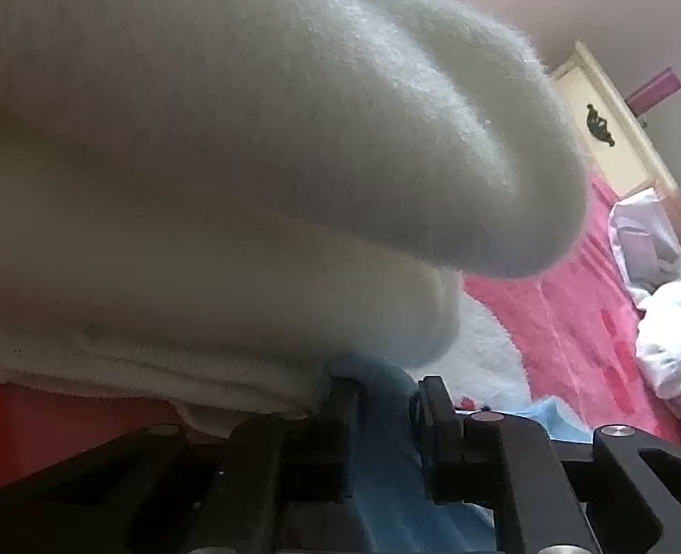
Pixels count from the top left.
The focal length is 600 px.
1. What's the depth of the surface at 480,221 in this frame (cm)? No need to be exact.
By my estimate, the surface at 480,221 is 11 cm from the camera.
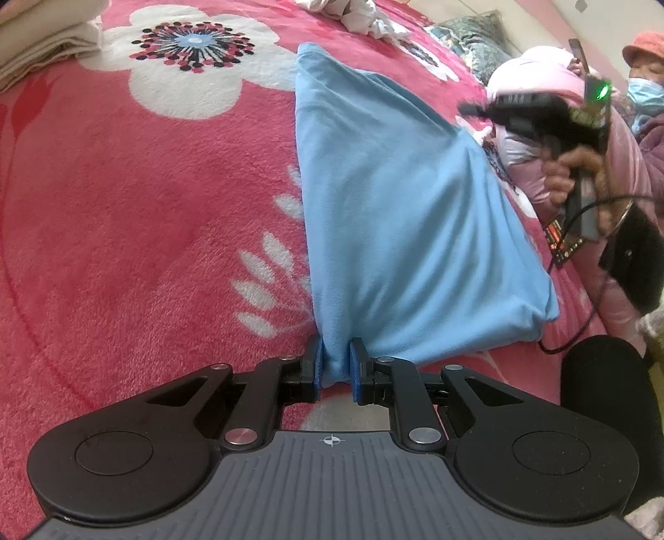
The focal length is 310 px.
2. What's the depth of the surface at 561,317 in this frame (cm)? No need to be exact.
By my estimate, the surface at 561,317 is 33 cm from the camera.
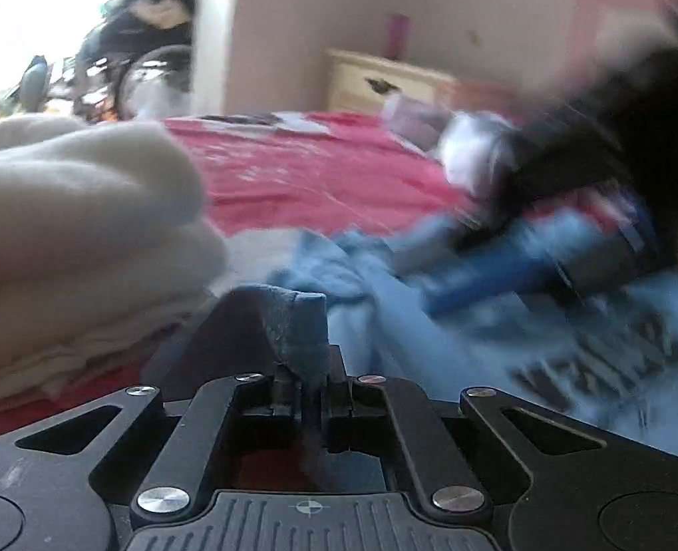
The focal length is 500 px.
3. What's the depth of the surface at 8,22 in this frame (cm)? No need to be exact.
By my estimate, the surface at 8,22 is 213 cm from the camera.
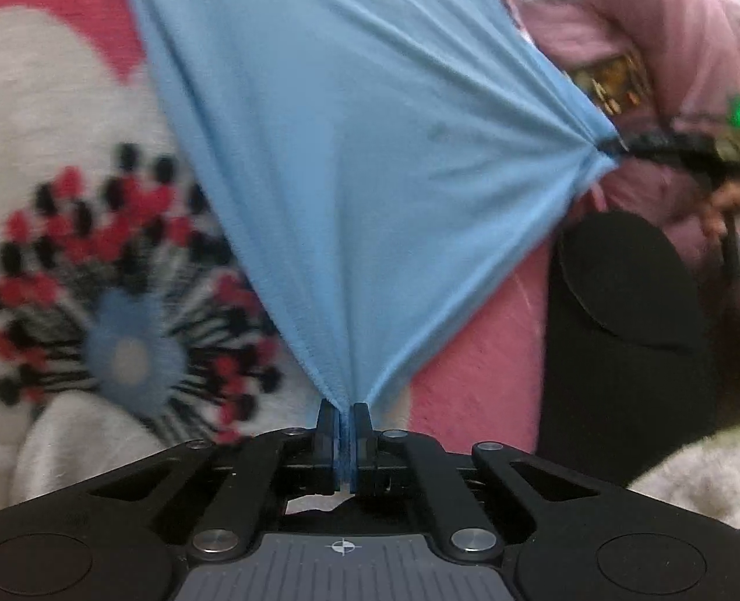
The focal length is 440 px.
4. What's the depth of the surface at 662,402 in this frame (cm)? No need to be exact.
By my estimate, the surface at 662,402 is 28 cm from the camera.
